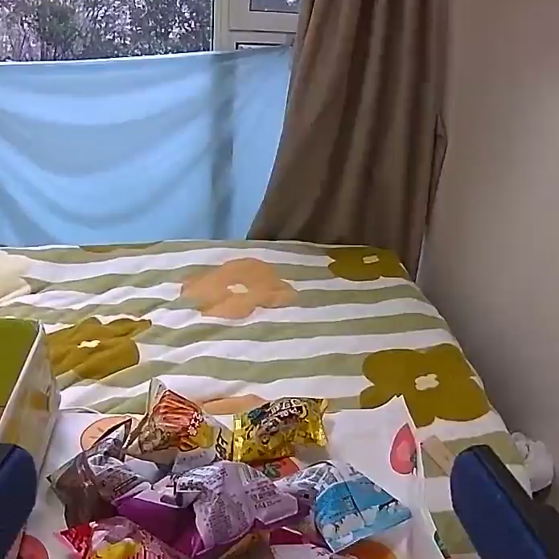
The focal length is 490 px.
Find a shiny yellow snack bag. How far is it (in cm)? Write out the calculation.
Pixel: (271, 430)
Edge pixels: (272, 401), (286, 457)
Apparent size = √((286 − 272)² + (457 − 401)²) = 58 px
Physical size ≈ 6.9 cm
Depth = focal length × physical size ÷ apparent size = 490 × 6.9 ÷ 58 = 58.3 cm
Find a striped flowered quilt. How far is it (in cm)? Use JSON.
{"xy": [240, 325], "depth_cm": 118.6}
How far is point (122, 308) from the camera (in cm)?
124.1
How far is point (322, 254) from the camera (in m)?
1.526
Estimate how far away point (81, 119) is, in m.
1.644
